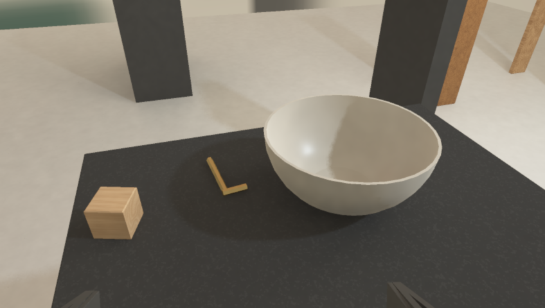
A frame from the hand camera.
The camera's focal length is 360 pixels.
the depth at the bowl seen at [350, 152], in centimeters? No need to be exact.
Looks like 48 cm.
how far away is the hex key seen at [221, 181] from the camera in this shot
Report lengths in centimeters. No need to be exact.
Depth: 44 cm.
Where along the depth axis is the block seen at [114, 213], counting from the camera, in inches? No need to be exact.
Roughly 14 in.
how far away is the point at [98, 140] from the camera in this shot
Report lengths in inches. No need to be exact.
I'd estimate 78 in.
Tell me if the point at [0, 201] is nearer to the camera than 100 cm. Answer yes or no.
no
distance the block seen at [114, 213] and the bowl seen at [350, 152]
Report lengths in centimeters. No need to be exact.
Roughly 30 cm.
